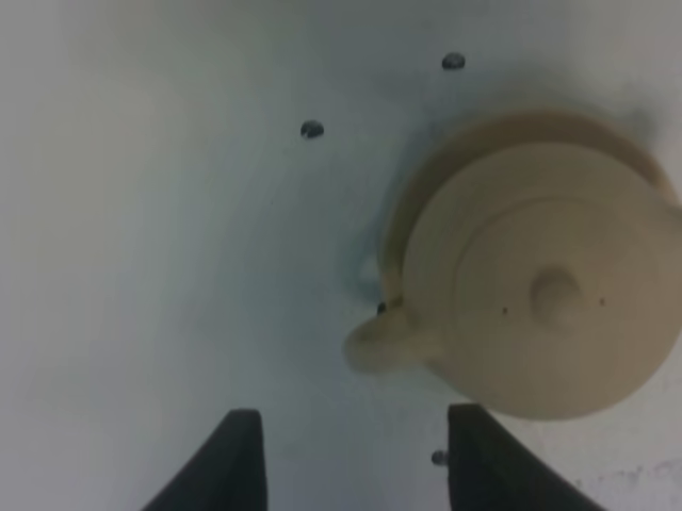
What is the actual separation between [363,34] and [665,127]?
0.115 m

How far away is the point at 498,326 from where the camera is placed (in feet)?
0.642

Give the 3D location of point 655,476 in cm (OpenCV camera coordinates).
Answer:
(12.1, 8.5, 25.5)

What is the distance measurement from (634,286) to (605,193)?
0.095 feet

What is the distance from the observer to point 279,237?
26.1cm

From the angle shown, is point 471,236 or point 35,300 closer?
point 471,236

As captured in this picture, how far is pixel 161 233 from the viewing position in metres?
0.266

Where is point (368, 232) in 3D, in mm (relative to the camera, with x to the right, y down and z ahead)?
(9, -11, 255)

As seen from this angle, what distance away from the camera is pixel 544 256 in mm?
189

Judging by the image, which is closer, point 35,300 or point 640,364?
point 640,364

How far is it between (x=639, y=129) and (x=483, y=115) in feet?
0.183

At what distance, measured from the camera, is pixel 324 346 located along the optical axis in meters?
0.265

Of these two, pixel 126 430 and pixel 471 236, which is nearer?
pixel 471 236

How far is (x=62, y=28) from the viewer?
0.258 meters

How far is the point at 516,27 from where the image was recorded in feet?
0.775

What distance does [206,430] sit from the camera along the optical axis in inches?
10.87

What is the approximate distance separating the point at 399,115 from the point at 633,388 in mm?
126

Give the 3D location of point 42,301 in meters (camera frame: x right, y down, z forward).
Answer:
(-0.129, 0.018, 0.276)

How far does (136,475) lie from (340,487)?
89 mm

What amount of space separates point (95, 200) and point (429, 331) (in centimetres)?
15.1

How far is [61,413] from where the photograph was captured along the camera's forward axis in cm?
28.2
